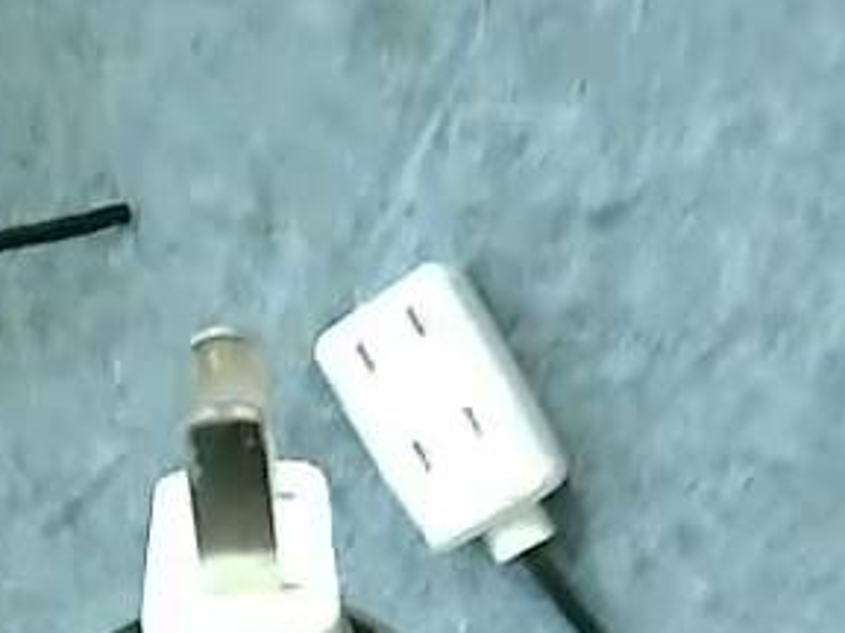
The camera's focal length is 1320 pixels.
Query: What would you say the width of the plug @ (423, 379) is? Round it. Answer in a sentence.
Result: The plug @ (423, 379) has a width of 3 cm.
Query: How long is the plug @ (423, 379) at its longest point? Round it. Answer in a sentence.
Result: Measured end to end, the plug @ (423, 379) is approximately 6 cm.
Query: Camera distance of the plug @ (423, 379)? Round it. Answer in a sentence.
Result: From the viewpoint of this photo, the plug @ (423, 379) is 25 cm away.
